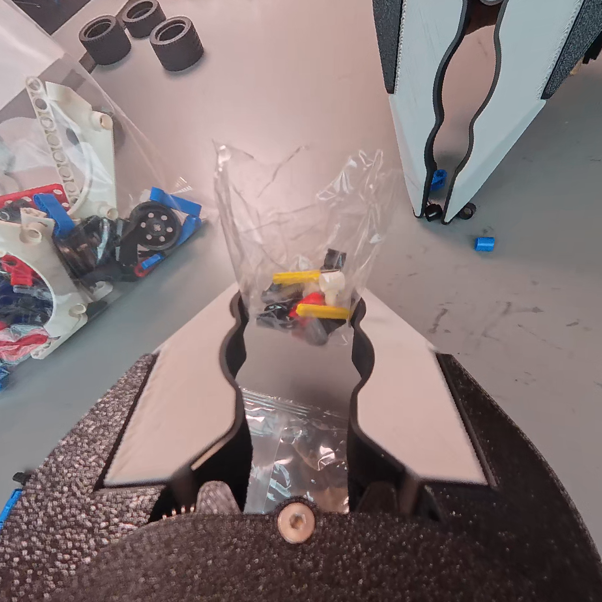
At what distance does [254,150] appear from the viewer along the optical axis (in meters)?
0.251

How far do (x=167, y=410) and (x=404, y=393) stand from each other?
5.9 cm

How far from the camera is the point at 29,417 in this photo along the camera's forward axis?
0.191 m

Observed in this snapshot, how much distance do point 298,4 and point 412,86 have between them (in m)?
0.255

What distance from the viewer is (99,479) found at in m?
0.060

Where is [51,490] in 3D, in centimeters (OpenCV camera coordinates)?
(-4.7, 3.6, 5.8)

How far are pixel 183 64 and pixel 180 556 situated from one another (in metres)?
0.385

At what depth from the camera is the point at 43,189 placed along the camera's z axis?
0.618 ft

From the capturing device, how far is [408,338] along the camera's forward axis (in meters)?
0.099

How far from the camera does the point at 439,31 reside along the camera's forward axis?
0.463ft

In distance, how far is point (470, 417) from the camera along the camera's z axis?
7.2cm

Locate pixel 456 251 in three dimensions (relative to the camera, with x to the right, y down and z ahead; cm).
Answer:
(8.9, -2.7, 18.0)

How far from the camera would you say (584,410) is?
0.134 metres

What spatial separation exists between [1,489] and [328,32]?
40.9 cm

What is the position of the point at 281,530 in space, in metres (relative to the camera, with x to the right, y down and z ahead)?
(-0.003, 0.037, 0.049)

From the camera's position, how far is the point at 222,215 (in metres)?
0.224

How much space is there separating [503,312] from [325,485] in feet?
0.403
